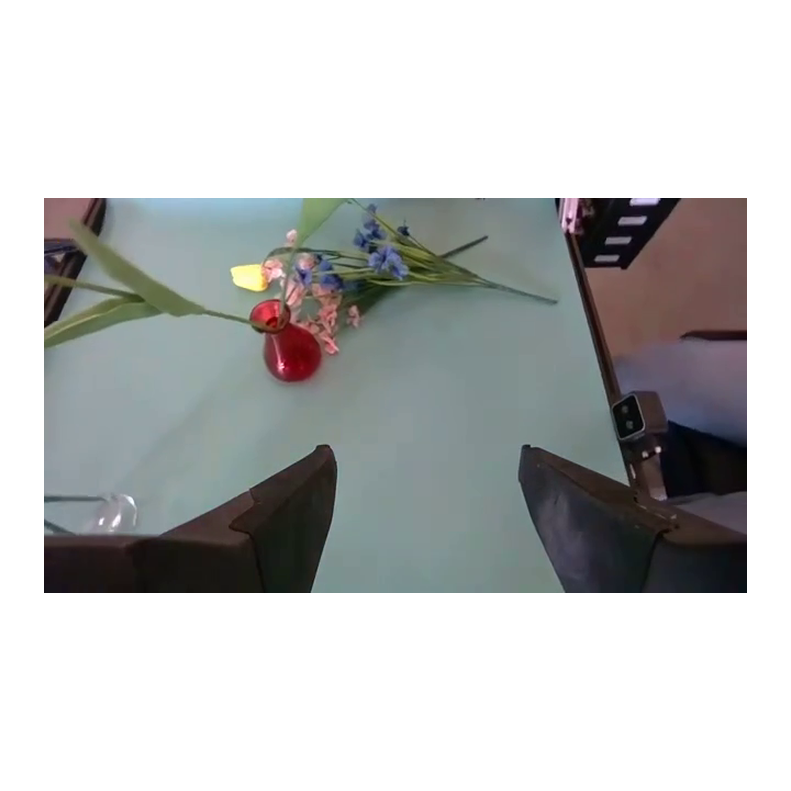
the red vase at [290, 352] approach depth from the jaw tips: 30.0 centimetres
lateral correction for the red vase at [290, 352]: Left
